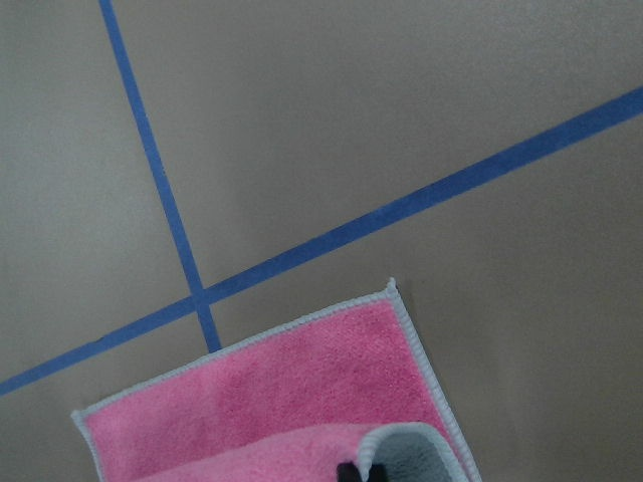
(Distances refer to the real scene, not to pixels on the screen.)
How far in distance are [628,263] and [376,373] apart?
12.1cm

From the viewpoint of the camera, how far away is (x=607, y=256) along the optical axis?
7.51 inches

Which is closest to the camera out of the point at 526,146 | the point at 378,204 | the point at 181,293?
the point at 526,146

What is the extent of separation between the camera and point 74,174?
0.333 m

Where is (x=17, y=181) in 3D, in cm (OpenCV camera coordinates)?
(-23.9, -4.6, 36.3)

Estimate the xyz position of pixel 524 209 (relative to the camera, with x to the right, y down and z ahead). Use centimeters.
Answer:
(9.0, -1.3, 20.4)

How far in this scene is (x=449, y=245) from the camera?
8.59 inches

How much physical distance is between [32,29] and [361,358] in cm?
35.3

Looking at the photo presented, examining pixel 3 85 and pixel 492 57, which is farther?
pixel 3 85

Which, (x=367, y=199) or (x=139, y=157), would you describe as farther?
(x=139, y=157)

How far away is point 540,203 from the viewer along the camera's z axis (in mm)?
202

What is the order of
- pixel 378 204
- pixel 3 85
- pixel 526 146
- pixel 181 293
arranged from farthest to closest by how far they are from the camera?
pixel 3 85
pixel 181 293
pixel 378 204
pixel 526 146

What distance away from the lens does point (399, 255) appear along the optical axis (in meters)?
0.229

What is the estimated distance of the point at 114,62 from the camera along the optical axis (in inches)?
12.50

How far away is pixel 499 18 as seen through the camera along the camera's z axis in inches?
8.27

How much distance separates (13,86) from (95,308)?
19.6 cm

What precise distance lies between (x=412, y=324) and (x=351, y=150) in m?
0.094

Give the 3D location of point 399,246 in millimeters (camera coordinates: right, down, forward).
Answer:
(38, 4, 229)

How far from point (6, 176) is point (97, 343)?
16.4 cm

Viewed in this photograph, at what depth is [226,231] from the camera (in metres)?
0.274

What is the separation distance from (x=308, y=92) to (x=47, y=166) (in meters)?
0.222

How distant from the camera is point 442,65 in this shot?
0.221m

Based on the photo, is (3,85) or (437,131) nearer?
(437,131)
